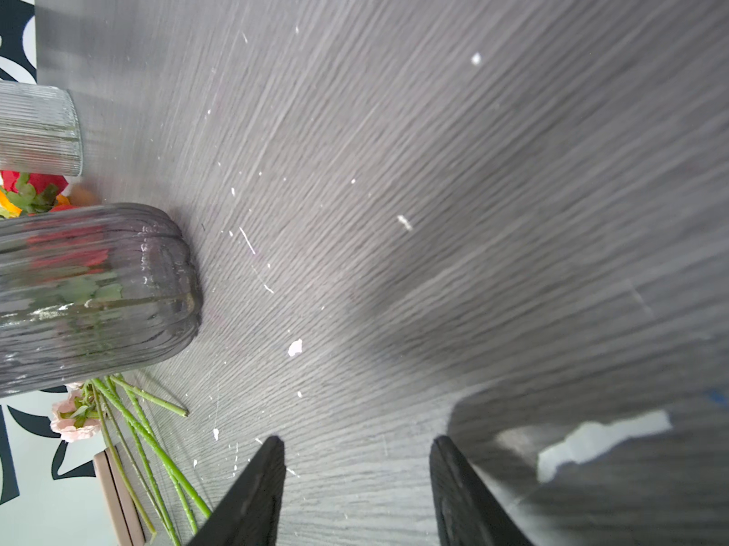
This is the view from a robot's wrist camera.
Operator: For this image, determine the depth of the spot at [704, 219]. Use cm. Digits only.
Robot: 5.4
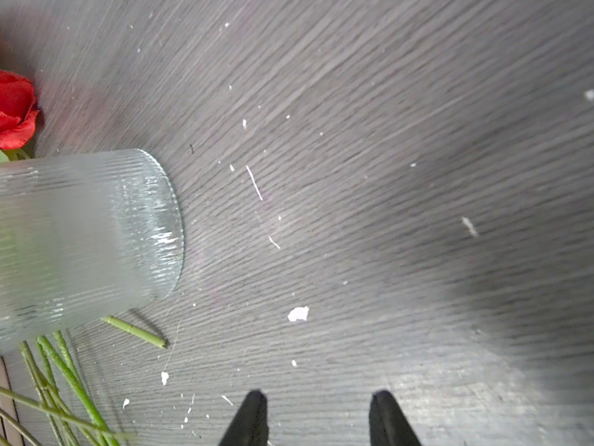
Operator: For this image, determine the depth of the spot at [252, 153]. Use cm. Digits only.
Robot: 16.1
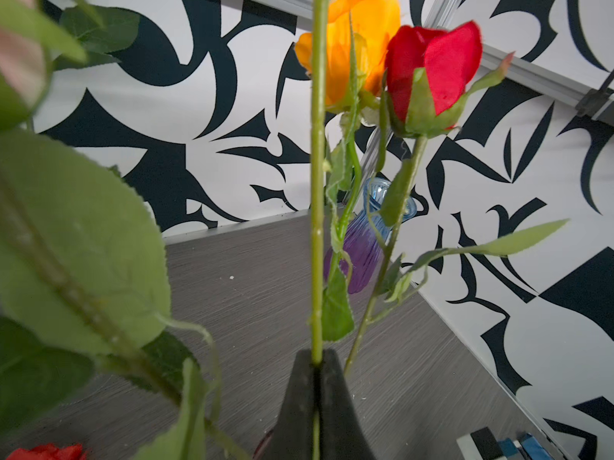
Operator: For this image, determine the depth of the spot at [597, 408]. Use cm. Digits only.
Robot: 45.8
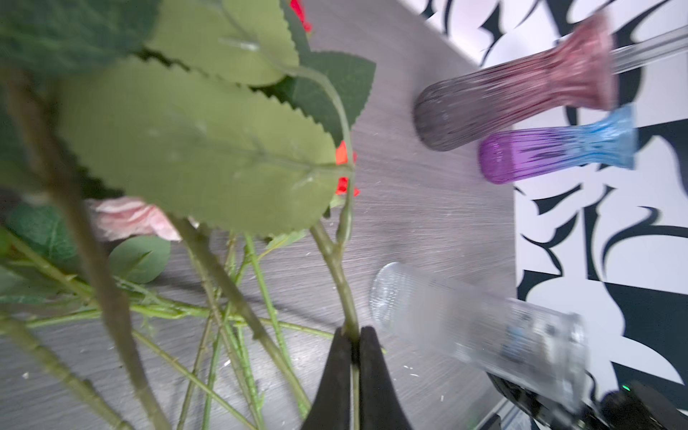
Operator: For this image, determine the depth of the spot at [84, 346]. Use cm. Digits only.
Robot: 16.1
